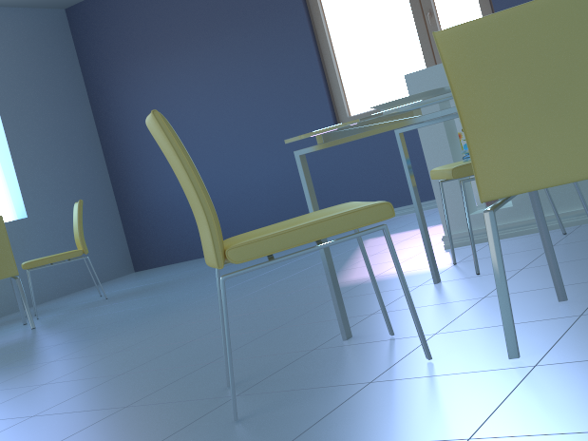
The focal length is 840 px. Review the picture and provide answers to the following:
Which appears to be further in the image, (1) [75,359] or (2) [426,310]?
(1) [75,359]

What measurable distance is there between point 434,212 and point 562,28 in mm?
4293

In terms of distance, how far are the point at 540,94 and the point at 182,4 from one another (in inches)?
231

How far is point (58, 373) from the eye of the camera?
324 cm

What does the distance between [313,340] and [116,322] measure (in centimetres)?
207

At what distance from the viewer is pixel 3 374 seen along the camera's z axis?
11.8ft

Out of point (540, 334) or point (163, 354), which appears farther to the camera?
point (163, 354)

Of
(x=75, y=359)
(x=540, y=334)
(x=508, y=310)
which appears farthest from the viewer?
(x=75, y=359)

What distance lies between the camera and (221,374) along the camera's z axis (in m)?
2.40

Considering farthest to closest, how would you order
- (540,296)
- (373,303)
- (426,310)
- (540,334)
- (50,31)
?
(50,31)
(373,303)
(426,310)
(540,296)
(540,334)

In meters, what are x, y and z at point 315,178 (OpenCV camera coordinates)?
(0.18, -0.34, 6.68)

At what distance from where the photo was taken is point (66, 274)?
24.1ft

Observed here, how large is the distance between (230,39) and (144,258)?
2237 millimetres

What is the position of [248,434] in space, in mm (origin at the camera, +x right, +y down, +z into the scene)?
(-91, 434, 1750)

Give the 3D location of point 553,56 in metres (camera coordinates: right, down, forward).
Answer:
(0.50, -0.32, 1.58)

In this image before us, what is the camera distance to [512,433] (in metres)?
1.34

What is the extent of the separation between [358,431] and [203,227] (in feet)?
1.92

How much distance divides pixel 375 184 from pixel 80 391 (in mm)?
3945

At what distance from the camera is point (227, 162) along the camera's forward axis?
23.4ft

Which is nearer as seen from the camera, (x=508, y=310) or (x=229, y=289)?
(x=508, y=310)

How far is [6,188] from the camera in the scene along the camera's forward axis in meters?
7.22

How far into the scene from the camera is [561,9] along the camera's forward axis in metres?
1.54

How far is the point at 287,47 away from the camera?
6.60 meters
